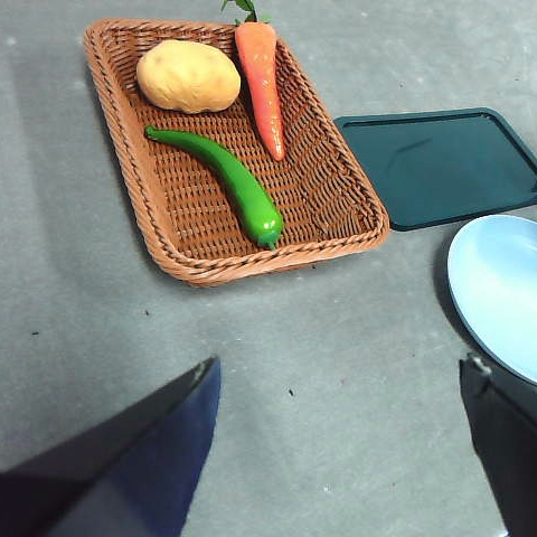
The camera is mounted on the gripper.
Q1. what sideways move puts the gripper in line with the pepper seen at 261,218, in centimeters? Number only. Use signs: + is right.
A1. -6.6

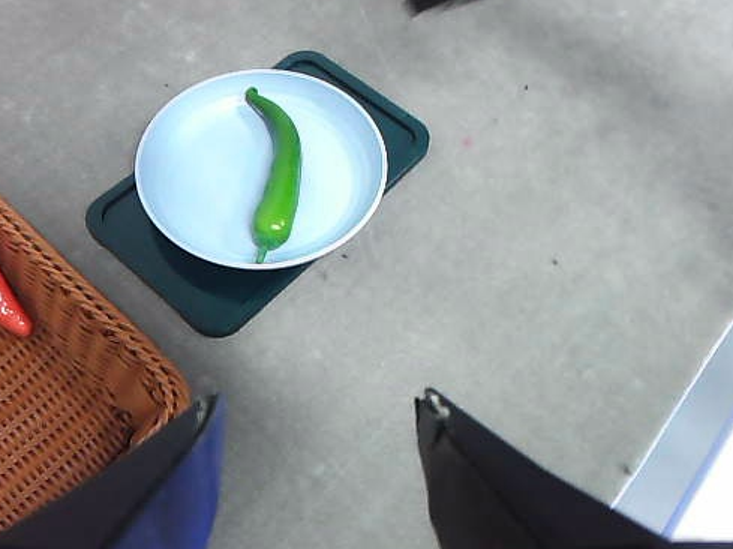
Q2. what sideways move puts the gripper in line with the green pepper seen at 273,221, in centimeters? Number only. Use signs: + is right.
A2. -3.7

